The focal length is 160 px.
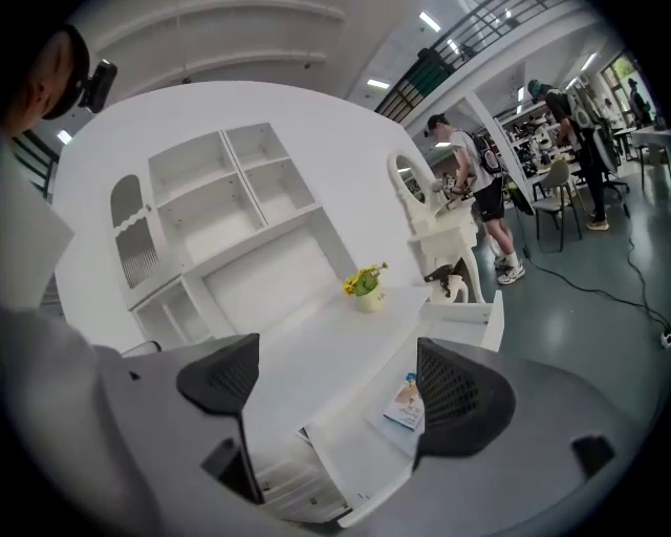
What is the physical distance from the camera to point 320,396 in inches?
14.16

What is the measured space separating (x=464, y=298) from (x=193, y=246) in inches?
73.63

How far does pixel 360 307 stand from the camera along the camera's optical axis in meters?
0.649

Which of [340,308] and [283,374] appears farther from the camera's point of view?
[340,308]

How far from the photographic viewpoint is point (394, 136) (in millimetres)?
1568

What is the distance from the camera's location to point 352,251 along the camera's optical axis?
1083 millimetres

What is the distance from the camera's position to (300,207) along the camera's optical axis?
92.4cm

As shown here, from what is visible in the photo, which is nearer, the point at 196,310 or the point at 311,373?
the point at 311,373

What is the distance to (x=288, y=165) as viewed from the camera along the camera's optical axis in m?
0.779

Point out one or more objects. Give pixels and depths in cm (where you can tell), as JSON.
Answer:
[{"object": "packet", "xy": [406, 405], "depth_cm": 28.5}, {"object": "drawer", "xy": [352, 462]}]

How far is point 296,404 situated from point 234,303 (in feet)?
2.070

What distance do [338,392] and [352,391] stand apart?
42mm

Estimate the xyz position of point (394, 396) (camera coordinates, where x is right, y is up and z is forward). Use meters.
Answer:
(0.154, -0.345, 0.327)

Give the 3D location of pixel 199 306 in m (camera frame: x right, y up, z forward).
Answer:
(-0.525, -0.165, 0.494)

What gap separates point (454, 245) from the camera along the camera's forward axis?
3.417 feet

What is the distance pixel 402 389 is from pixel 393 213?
1.303m

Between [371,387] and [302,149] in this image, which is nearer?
[371,387]

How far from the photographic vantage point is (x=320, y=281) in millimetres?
1009
